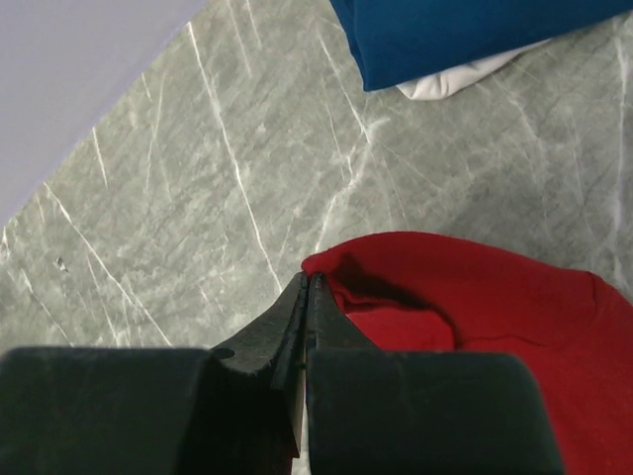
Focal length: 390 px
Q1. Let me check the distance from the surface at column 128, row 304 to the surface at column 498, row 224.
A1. 35.1 centimeters

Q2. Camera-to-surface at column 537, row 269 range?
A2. 23.7 centimeters

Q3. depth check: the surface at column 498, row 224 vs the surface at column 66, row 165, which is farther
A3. The surface at column 66, row 165

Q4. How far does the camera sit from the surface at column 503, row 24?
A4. 23.1 centimeters

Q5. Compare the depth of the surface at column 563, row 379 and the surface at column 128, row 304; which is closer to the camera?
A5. The surface at column 563, row 379

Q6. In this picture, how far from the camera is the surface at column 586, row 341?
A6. 23.3 centimeters

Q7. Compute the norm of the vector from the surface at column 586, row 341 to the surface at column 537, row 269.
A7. 5.2 centimeters

